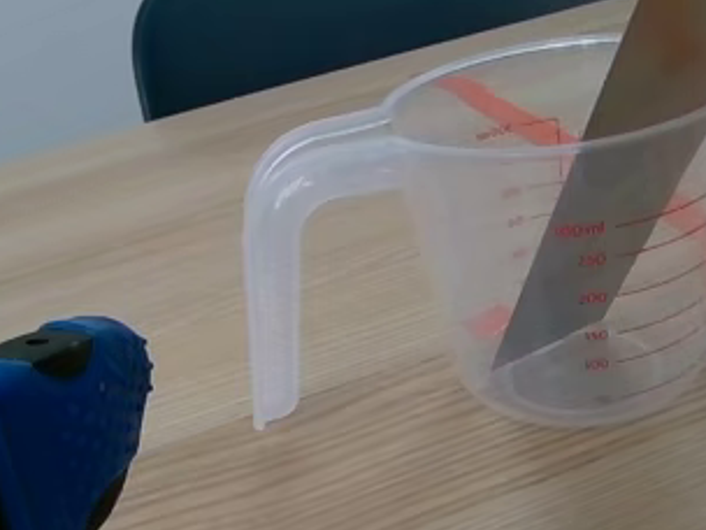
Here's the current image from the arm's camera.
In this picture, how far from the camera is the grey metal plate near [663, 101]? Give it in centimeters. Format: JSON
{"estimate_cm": 19.5}
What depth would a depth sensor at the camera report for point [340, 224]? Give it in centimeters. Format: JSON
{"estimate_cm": 41.7}
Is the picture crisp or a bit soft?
It's a bit soft, with fine details slightly blurred.
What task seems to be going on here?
Possibly placing or removing a flat grey piece in a measuring jug.
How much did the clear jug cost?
I can't tell its price from the photo.
